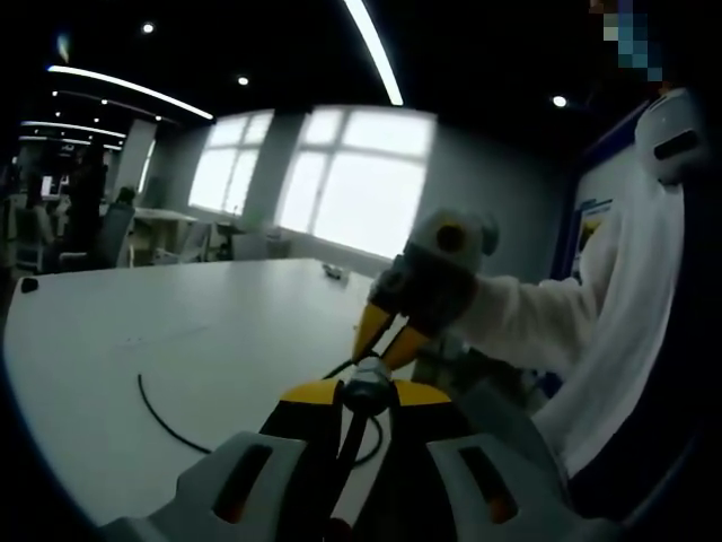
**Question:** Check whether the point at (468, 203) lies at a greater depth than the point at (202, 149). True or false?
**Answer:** false

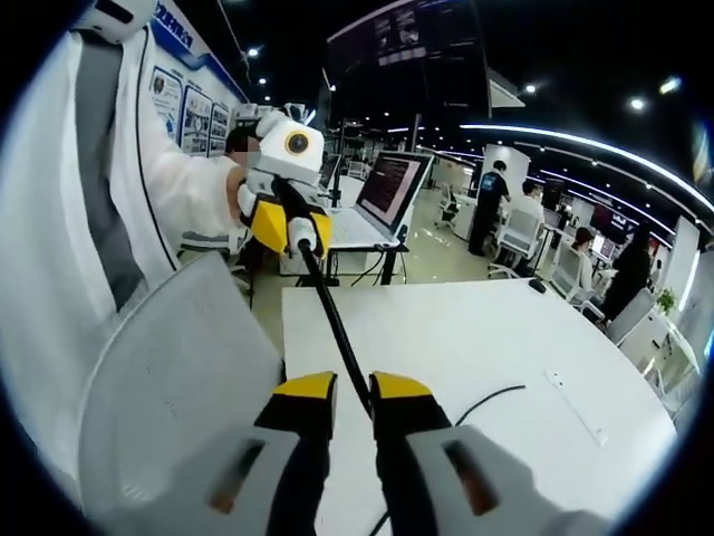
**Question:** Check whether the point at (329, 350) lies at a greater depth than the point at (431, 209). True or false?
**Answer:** false

